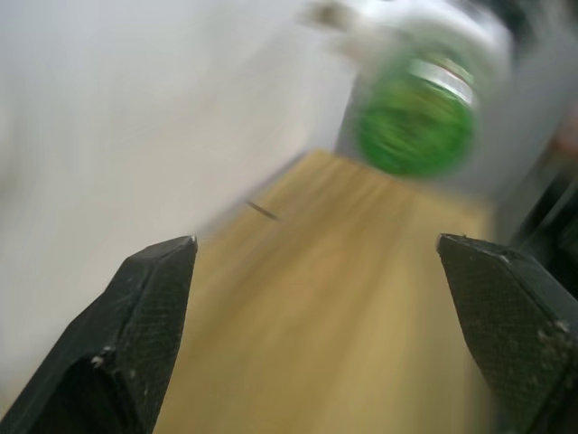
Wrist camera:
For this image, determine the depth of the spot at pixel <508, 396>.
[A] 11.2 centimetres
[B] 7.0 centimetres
B

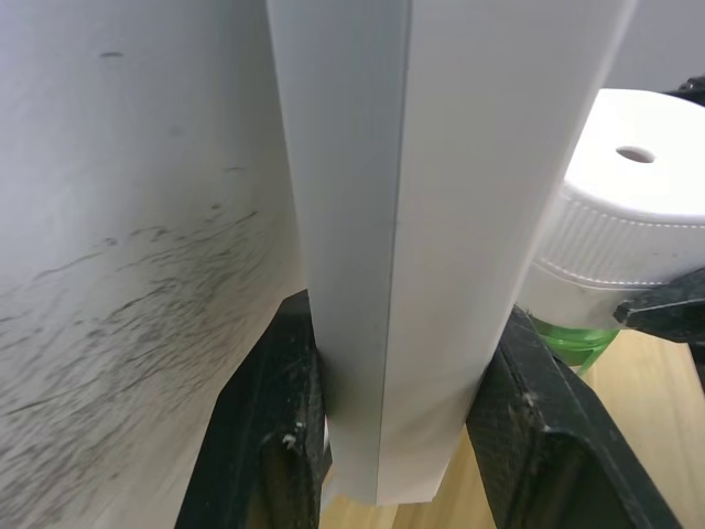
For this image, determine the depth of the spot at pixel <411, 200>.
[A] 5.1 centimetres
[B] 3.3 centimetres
A

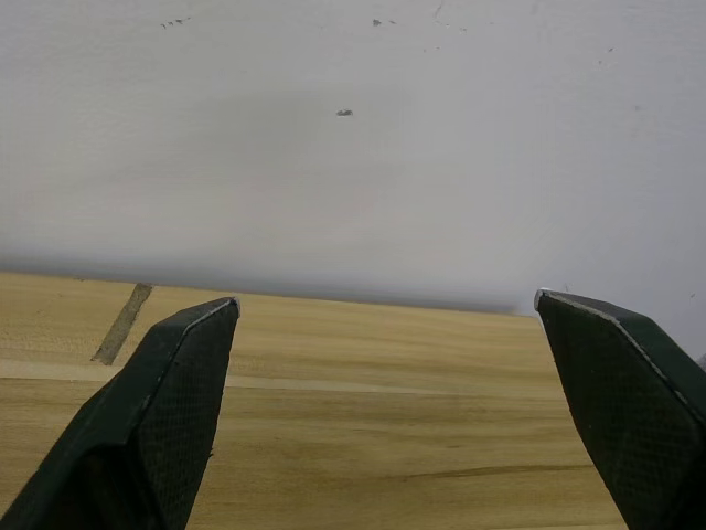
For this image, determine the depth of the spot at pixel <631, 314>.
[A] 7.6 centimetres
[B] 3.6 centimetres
A

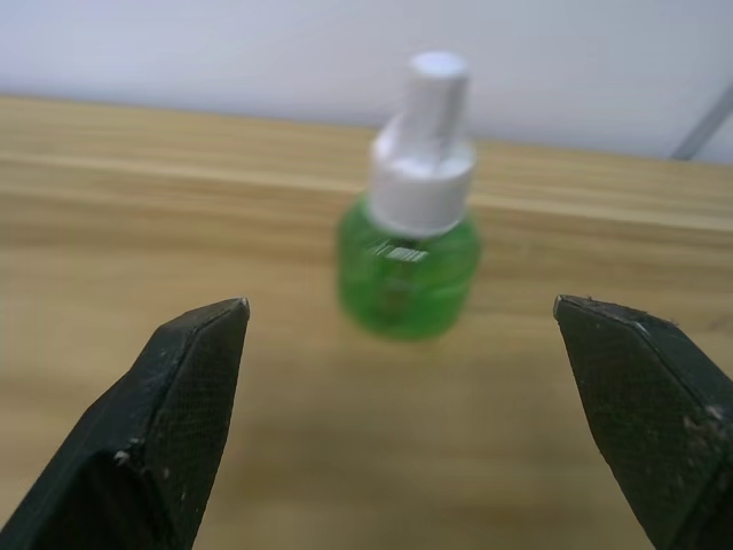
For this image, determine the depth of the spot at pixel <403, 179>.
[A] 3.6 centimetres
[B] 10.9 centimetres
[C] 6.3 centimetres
B

